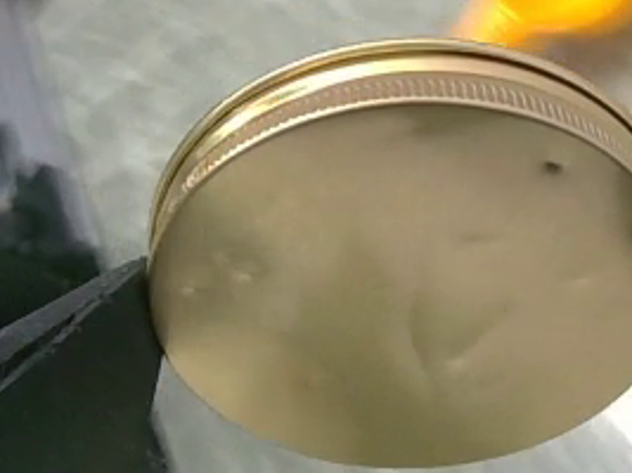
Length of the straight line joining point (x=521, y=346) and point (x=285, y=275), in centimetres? 3.7 centimetres
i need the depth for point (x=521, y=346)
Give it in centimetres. 13.9 centimetres
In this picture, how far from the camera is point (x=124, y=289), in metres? 0.138 metres
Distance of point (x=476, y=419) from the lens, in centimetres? 14.7 centimetres
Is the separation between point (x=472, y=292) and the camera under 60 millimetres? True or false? False
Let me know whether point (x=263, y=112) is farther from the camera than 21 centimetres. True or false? False
